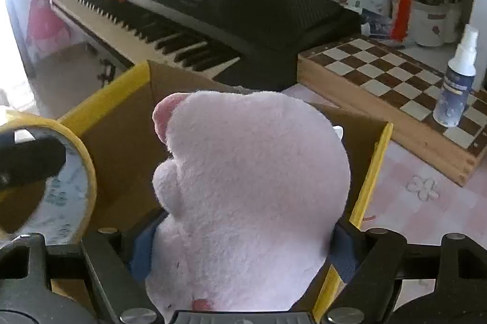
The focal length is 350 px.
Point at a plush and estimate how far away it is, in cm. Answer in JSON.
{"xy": [250, 195], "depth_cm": 10.3}
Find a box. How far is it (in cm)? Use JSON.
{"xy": [122, 147], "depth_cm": 34.4}
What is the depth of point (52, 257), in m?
0.077
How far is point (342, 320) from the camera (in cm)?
5.4
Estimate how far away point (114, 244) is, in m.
0.093
